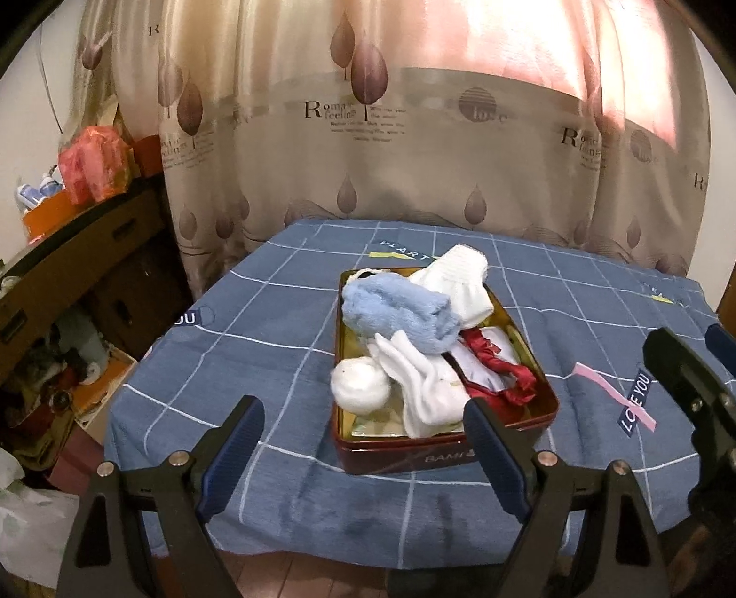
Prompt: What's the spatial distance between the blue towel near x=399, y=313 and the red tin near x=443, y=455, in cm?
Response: 11.6

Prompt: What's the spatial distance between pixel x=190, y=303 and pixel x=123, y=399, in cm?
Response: 74.3

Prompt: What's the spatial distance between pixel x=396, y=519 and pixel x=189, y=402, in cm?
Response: 22.7

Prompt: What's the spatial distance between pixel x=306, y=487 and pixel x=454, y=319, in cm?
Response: 18.1

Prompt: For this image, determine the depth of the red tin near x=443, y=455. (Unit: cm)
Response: 17.8

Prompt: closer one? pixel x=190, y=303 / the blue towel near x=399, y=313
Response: blue towel near x=399, y=313

